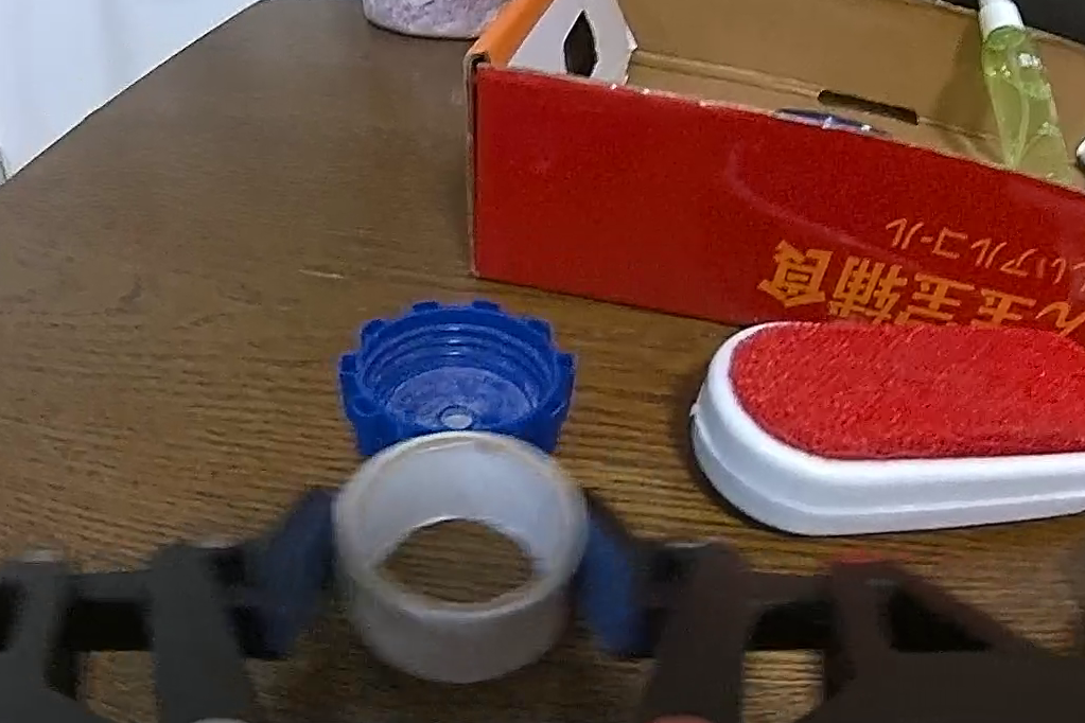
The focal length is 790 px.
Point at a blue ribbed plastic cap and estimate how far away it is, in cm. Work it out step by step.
Position in the image: (458, 386)
Opposite edges: (337, 380), (575, 375)
Apparent size = √((575 - 337)² + (380 - 375)²) = 238 px
Real size ≈ 5.4 cm
Depth = focal length · real size / apparent size = 790 · 5.4 / 238 = 17.9 cm
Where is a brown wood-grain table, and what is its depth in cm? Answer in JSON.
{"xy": [118, 286], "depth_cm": 24.5}
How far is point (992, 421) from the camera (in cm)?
15.3
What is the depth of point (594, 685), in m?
0.139
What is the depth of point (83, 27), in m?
0.612
